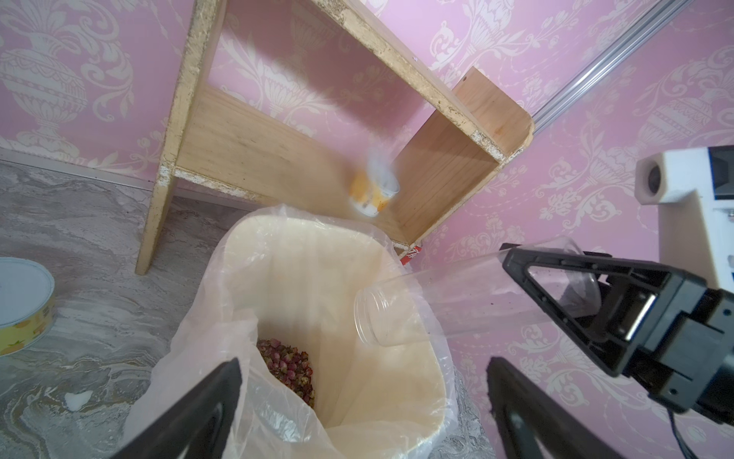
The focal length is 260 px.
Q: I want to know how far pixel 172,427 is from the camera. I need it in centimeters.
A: About 6.4 centimeters.
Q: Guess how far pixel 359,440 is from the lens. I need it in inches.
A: About 7.6 inches.
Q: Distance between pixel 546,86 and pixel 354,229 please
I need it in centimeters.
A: About 64.2 centimeters.
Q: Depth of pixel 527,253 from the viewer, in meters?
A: About 0.177 meters.
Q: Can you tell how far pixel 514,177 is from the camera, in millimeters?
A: About 740 millimeters.
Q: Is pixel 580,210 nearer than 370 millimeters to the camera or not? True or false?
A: False.
